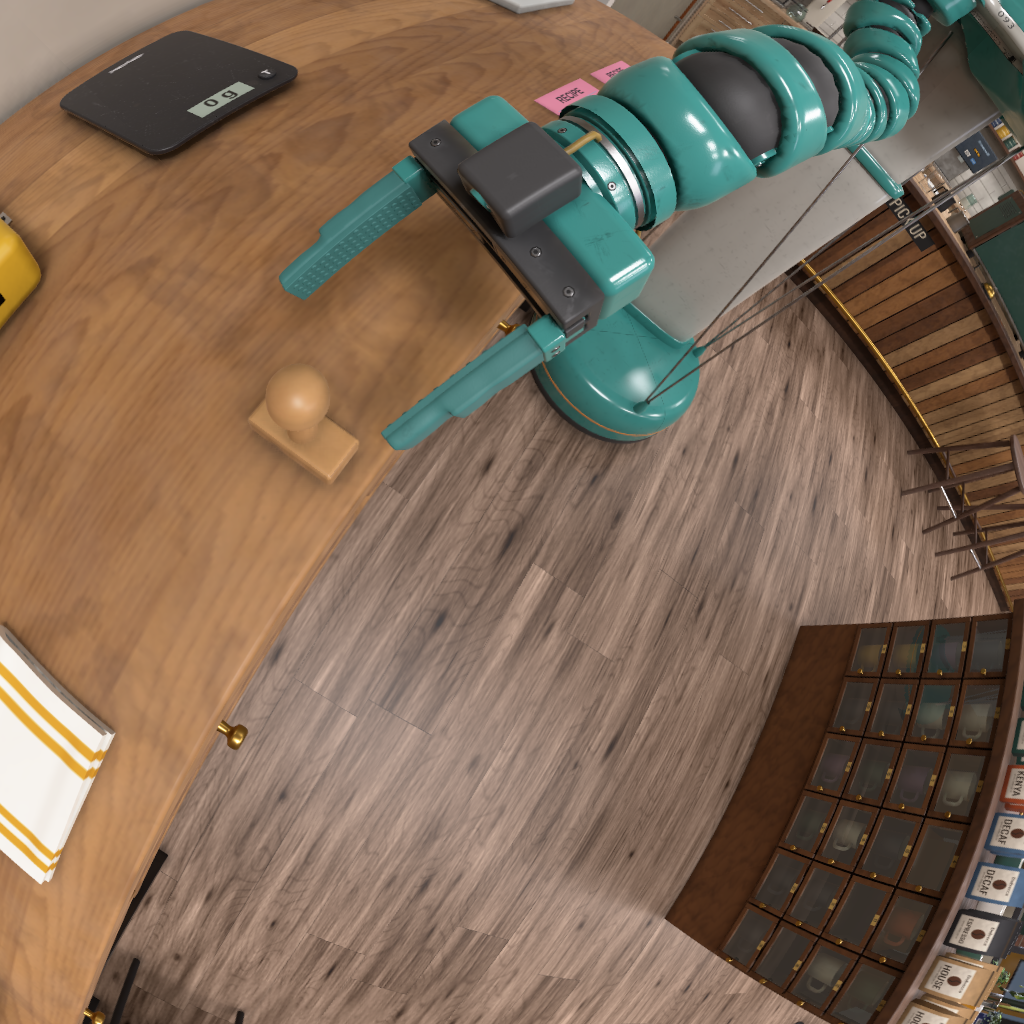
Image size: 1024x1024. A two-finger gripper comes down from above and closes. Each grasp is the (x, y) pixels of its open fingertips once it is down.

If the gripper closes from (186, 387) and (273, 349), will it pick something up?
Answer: No

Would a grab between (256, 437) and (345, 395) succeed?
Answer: Yes

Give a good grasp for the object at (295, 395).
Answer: [[249, 421], [349, 402]]

